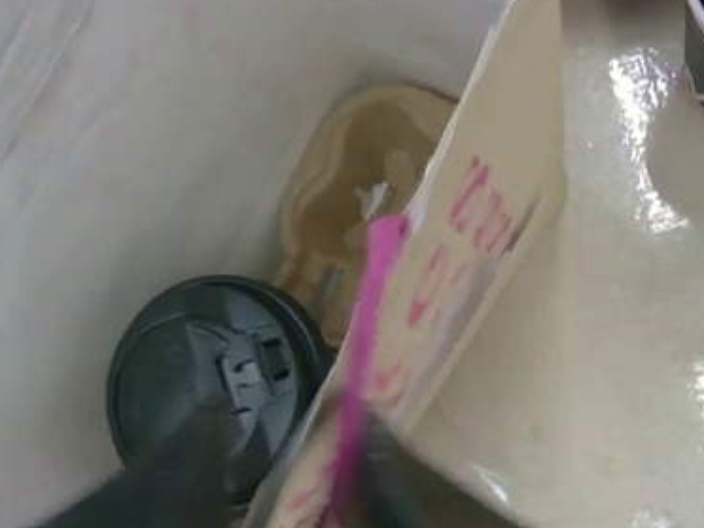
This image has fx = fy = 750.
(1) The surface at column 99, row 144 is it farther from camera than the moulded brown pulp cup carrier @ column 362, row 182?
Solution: Nope.
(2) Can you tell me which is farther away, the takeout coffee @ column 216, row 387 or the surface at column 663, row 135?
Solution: surface at column 663, row 135
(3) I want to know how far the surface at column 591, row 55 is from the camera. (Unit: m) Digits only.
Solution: 0.379
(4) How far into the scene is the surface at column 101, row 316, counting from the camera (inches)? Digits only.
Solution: 11.4
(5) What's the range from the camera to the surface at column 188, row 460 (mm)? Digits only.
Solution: 100
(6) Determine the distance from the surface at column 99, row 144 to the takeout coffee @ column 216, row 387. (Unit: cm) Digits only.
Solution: 9.3
